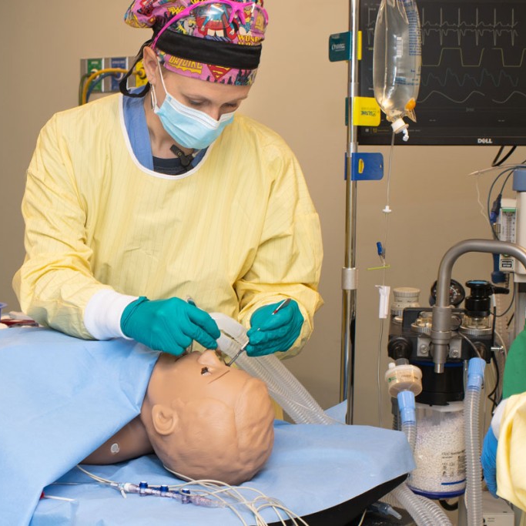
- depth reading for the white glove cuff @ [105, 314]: 2.0 metres
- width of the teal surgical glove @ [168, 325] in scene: 0.1 metres
